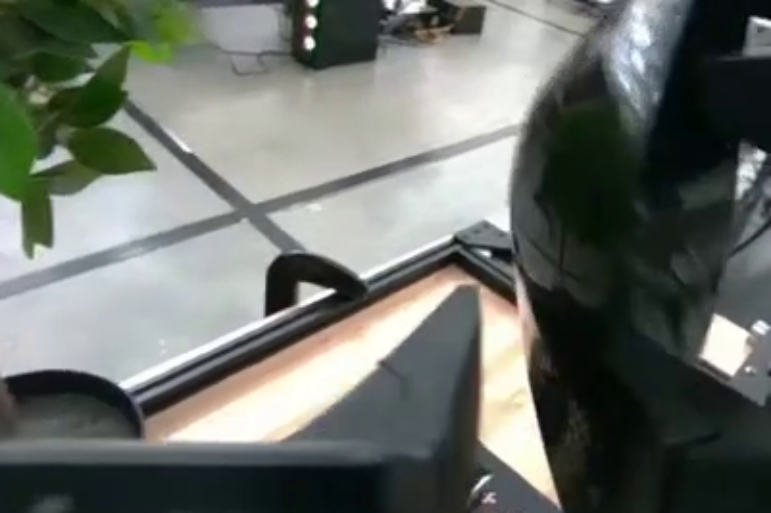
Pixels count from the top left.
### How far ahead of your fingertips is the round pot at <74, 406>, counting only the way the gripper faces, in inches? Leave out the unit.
8.2

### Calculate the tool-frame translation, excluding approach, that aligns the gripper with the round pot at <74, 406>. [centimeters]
left: 24.7, then down: 17.9

